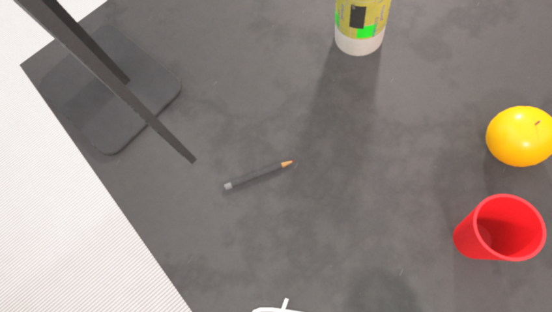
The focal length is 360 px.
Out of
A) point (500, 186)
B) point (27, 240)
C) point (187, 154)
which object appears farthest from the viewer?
point (27, 240)

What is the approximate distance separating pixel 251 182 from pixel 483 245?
29.5cm

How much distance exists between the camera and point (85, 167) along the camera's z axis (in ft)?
4.845

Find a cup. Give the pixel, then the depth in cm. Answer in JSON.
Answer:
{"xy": [501, 230], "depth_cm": 42.9}

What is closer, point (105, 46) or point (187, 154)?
point (187, 154)

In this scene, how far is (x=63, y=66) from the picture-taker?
632 millimetres

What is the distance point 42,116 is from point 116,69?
1286 millimetres

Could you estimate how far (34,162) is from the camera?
151.7 cm

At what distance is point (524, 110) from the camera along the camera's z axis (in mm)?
441

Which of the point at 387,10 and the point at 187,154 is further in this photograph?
the point at 387,10

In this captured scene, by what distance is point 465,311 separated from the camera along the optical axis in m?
0.432

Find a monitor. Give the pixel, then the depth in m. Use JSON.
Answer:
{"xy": [92, 95], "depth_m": 0.602}

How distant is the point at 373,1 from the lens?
467mm

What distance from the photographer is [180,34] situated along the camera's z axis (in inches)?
25.03

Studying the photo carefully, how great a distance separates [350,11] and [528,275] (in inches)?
15.65

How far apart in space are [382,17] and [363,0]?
0.182 feet

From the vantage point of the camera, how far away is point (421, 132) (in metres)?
0.516

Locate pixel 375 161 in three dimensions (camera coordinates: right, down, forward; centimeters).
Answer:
(14.0, 0.7, 51.0)

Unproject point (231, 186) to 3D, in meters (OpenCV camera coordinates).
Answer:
(-0.063, 0.044, 0.517)
